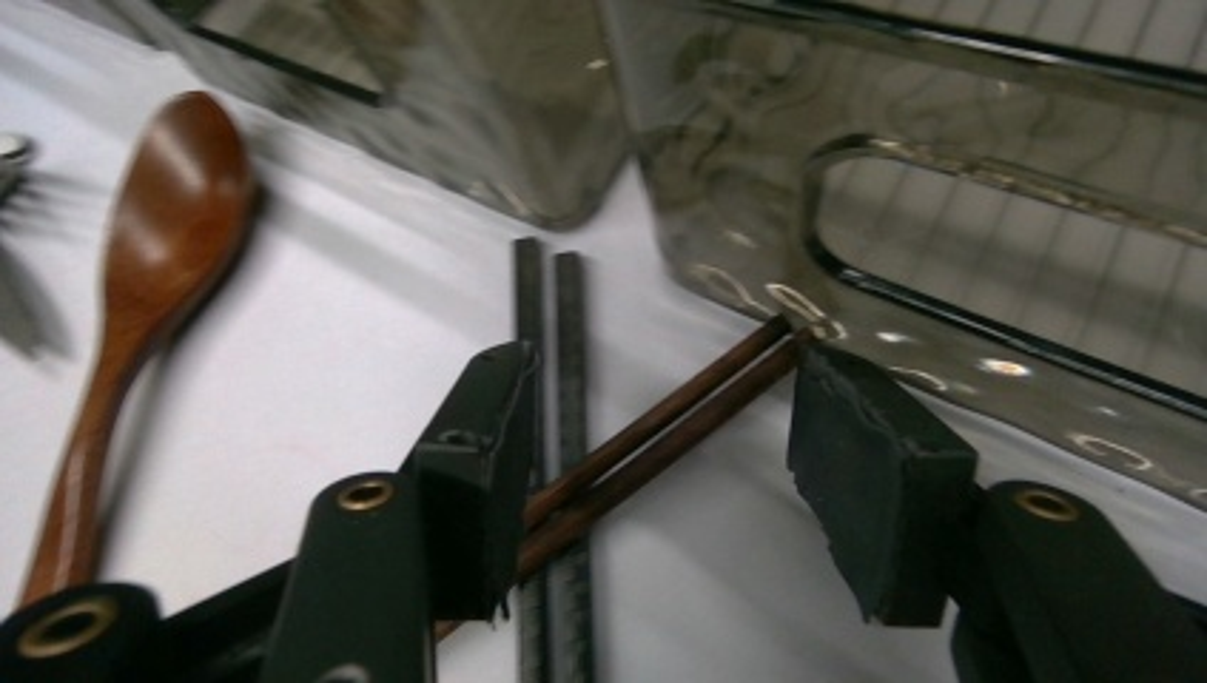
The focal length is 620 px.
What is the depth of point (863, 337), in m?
0.103
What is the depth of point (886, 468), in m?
0.068
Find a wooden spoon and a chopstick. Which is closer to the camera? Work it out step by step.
Wooden spoon: at (177, 220), depth ≈ 15.4 cm
Chopstick: at (718, 391), depth ≈ 12.0 cm
Comparison: 12.0 < 15.4
Answer: chopstick
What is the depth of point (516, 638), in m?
0.112
